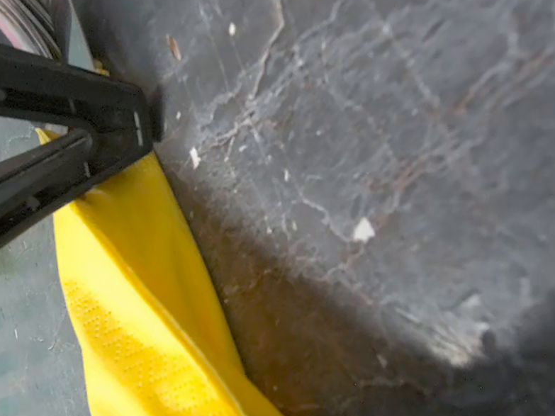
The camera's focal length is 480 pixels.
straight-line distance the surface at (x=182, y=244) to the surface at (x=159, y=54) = 2 inches
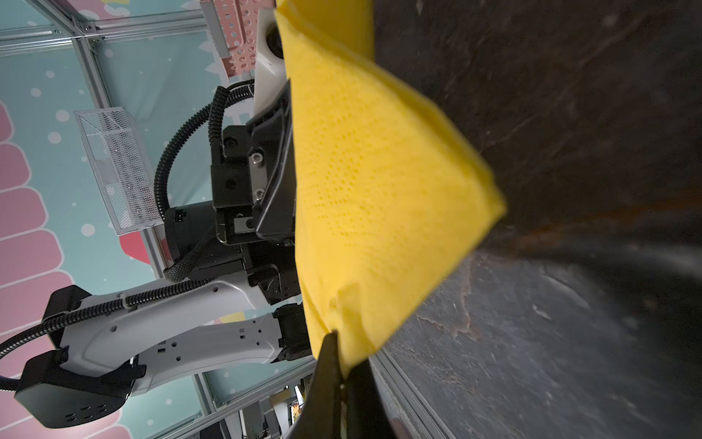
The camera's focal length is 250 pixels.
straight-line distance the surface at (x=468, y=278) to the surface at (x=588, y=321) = 2 inches
